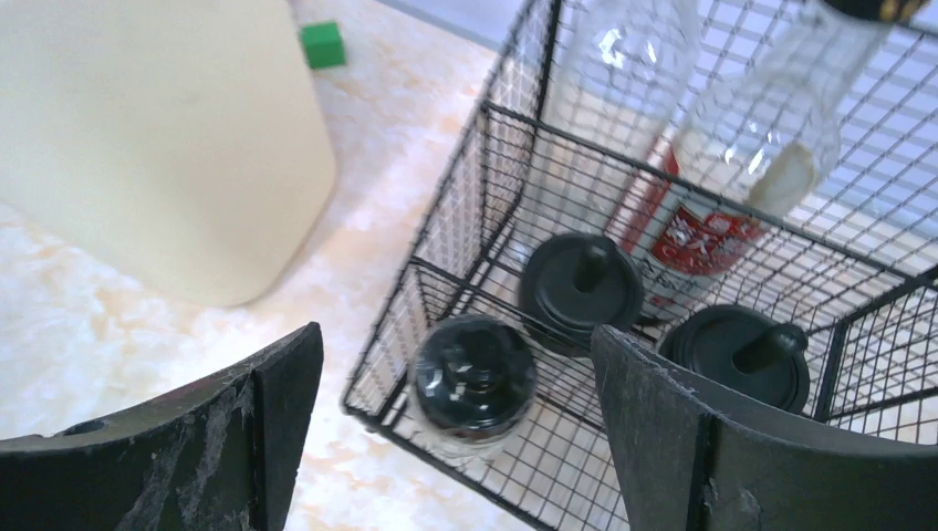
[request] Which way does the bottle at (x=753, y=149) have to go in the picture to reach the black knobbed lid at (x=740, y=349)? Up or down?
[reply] Down.
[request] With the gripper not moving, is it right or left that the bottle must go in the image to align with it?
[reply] Left.
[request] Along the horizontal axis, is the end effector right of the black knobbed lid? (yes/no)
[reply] No.
